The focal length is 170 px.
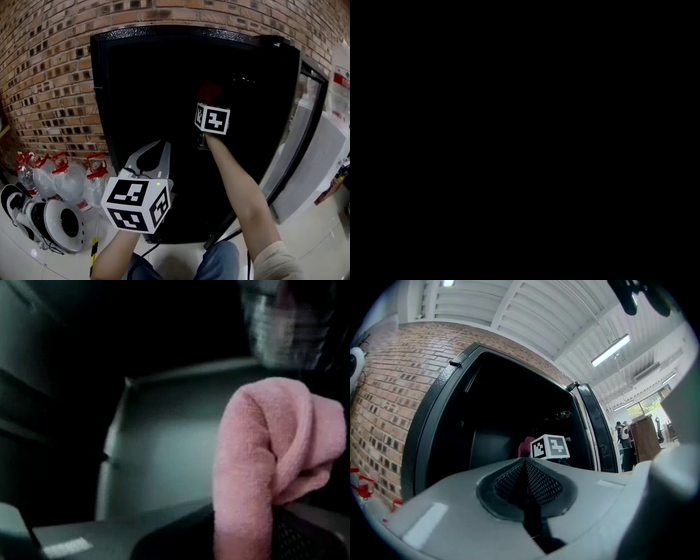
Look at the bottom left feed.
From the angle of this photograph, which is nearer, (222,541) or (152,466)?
(222,541)

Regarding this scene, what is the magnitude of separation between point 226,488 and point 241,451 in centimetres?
1.8

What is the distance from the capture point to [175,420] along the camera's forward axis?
0.739 ft

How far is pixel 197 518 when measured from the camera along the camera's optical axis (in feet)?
0.231

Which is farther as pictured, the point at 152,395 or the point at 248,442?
the point at 152,395

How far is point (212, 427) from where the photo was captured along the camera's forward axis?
195 millimetres

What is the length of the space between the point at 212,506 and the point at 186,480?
0.382 ft

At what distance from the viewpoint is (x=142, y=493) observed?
216 mm

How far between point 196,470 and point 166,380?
140 millimetres

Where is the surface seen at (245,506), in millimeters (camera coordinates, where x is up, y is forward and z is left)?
(-38, 63, -28)

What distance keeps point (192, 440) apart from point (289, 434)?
0.138 m

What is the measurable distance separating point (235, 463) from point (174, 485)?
0.141 metres

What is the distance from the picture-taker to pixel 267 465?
0.069 metres

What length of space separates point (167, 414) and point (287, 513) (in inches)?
7.60

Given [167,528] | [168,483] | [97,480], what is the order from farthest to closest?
1. [97,480]
2. [168,483]
3. [167,528]

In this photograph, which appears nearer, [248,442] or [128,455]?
[248,442]

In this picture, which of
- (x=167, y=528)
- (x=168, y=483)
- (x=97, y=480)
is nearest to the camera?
(x=167, y=528)

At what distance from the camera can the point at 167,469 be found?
20.8 centimetres

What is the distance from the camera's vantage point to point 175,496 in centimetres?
19.1

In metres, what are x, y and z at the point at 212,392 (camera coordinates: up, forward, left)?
(0.036, 0.211, -0.047)

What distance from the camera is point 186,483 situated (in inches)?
7.46

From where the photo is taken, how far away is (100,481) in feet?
0.850

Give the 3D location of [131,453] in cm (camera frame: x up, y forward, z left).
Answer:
(-4.6, 24.5, 6.1)
